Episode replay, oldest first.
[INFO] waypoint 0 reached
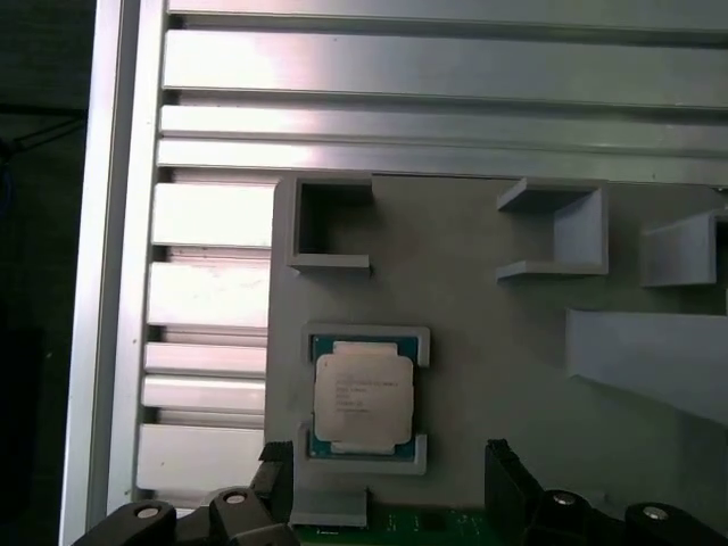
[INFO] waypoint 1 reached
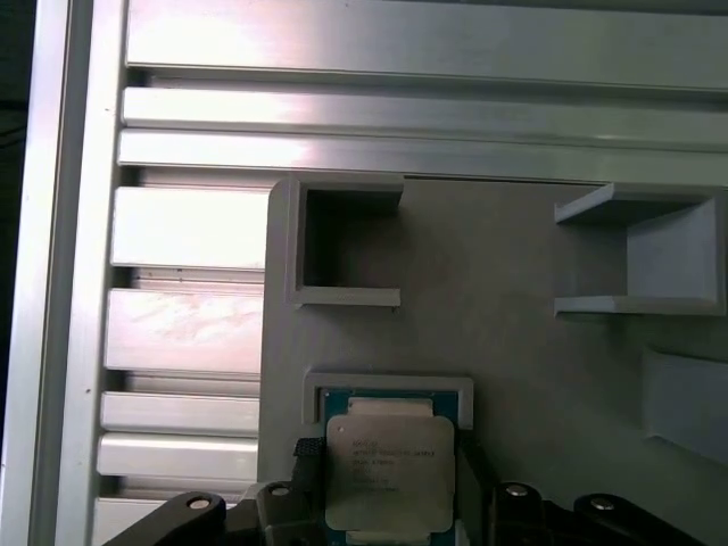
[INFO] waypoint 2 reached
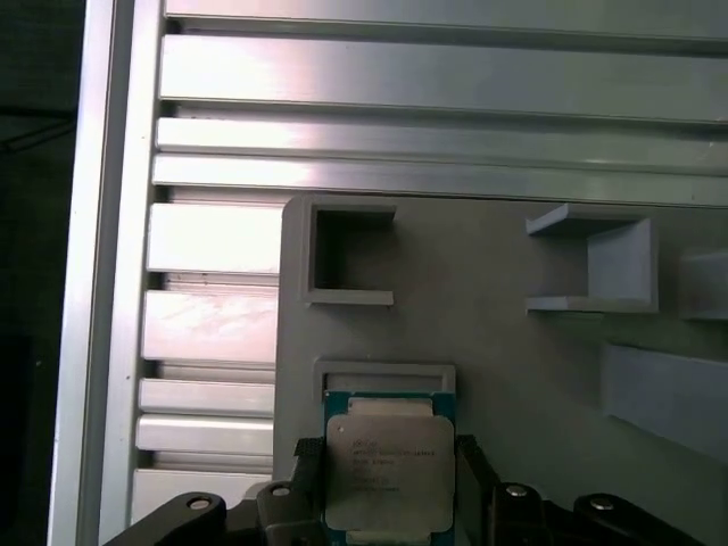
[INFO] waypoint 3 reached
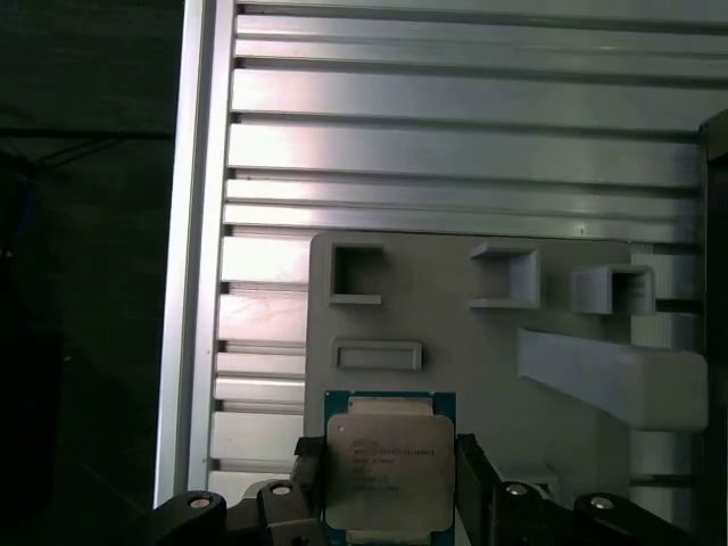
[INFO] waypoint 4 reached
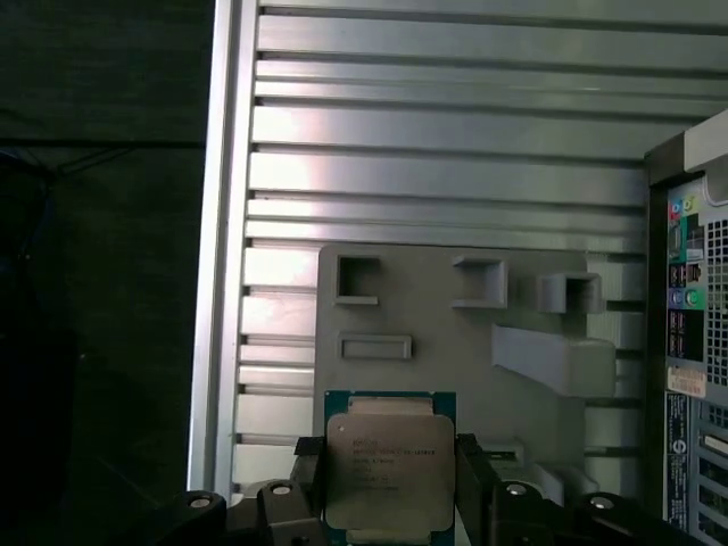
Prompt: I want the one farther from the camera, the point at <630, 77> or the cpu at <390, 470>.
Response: The point at <630, 77> is more distant.

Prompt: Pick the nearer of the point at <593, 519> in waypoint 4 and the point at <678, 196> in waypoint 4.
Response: The point at <593, 519> in waypoint 4 is closest.

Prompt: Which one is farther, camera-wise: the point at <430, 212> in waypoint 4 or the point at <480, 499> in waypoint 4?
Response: the point at <430, 212> in waypoint 4

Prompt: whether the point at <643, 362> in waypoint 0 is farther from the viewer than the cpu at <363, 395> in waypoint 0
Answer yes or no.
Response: No.

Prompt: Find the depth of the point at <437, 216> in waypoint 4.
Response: Roughly 37.4 cm.

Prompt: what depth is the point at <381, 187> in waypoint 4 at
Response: The depth is 37.5 cm.

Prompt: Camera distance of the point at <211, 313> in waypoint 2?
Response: Its depth is about 20.4 cm.

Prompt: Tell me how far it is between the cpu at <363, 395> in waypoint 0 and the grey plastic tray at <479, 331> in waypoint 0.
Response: It's about 6.3 cm.

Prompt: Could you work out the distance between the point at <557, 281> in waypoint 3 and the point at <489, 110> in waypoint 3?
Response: Around 12.8 cm.

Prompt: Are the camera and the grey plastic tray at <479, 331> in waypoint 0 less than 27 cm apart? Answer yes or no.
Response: Yes.

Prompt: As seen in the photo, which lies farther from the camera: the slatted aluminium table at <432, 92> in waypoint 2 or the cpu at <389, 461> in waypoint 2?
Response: The slatted aluminium table is farther.

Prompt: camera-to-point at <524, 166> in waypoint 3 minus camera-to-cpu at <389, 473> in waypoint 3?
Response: Just about 16.7 cm.

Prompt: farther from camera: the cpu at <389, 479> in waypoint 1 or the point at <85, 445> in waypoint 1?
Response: The point at <85, 445> in waypoint 1, I'd say.

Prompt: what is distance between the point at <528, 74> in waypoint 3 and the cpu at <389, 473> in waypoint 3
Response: Around 29.1 cm, point to point.

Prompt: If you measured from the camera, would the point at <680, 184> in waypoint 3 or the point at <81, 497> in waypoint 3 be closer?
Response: Should be the point at <680, 184> in waypoint 3.

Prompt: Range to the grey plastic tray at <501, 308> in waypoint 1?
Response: Somewhere near 16.6 cm.

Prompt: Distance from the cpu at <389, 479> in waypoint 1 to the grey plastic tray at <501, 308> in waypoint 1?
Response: They're about 7.2 cm apart.

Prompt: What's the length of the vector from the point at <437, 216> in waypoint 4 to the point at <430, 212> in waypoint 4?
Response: Approximately 0.7 cm.

